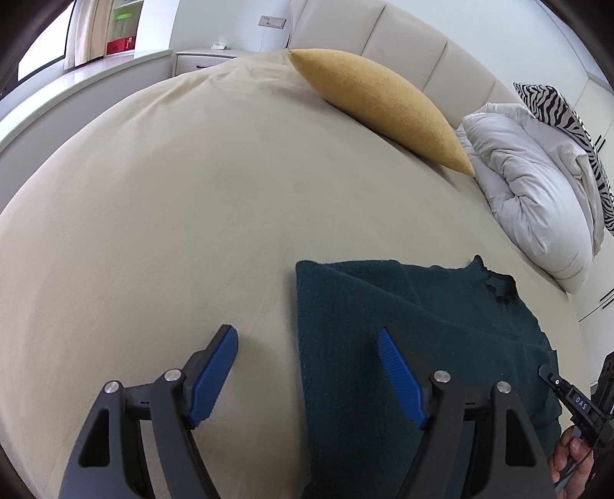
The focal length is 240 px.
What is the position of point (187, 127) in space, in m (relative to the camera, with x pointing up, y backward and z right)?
(0.151, -0.201, -0.131)

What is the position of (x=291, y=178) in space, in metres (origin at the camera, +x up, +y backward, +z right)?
(0.078, -0.202, -0.014)

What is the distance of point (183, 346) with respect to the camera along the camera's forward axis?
10.2 centimetres

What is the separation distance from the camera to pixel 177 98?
9.45 inches

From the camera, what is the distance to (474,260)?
23.4 centimetres

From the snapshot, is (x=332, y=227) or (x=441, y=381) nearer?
(x=441, y=381)

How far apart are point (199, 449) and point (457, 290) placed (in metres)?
0.237

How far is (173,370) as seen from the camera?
2.72 inches

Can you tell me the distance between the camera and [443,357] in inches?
5.63

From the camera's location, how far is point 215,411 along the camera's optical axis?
0.296 ft

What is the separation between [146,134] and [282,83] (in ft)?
1.197

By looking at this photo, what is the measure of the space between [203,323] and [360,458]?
110 mm

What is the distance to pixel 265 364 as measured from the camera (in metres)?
0.113

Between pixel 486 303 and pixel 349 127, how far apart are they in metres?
0.331

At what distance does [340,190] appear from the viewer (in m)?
0.219

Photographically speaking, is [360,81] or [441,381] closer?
[441,381]

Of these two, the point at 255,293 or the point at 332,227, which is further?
the point at 332,227

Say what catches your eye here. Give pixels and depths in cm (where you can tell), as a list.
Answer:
- dark teal knitted sweater (422, 319): 15.1 cm
- cream padded headboard (403, 42)
- beige bed sheet (154, 215): 13.3 cm
- mustard-yellow cushion (384, 111): 33.5 cm
- rumpled white duvet (537, 192)
- zebra-striped pillow (568, 111)
